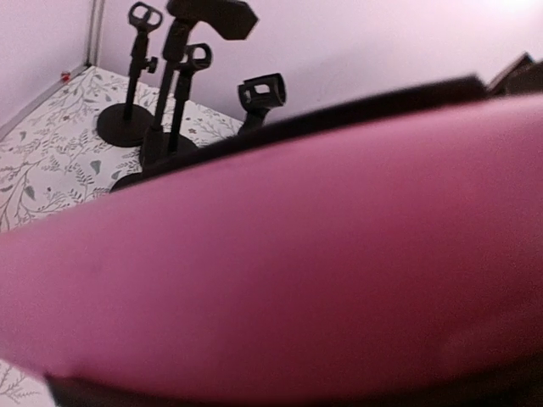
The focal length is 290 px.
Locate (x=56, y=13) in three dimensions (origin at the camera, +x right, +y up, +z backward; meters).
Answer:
(-0.418, 0.368, -0.379)

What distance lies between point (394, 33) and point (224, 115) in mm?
416

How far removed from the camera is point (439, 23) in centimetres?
45.1

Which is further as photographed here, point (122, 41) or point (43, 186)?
point (122, 41)

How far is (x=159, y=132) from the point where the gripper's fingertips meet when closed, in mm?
287

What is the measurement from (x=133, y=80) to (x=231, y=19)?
27.1 cm

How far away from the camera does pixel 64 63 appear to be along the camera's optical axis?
19.55 inches

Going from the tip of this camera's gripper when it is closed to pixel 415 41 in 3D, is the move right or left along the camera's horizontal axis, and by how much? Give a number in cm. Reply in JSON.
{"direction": "right", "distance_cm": 30.8}

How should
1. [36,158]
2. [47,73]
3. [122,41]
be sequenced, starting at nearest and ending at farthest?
[36,158]
[47,73]
[122,41]

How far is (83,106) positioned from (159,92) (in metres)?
0.336

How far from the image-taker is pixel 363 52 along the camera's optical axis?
0.537m

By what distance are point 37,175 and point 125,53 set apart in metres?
0.404

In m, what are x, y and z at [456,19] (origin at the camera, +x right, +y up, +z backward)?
(0.391, 0.376, -0.432)

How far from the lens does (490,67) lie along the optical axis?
0.486 m

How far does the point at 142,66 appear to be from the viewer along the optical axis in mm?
390

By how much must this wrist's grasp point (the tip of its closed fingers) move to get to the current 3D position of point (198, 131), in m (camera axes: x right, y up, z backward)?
(-0.143, 0.189, -0.468)

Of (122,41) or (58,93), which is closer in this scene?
(58,93)

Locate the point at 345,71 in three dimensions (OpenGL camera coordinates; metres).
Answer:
(0.168, 0.280, -0.575)

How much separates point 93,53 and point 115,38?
0.074m

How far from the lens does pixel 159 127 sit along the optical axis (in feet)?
1.002

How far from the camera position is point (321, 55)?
0.557 meters

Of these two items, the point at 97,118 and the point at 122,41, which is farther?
the point at 122,41

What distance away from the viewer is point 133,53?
0.368 metres

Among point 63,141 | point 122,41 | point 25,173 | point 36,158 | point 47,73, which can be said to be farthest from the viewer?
point 122,41

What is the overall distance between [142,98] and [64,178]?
0.865ft

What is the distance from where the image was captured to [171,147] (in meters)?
0.460
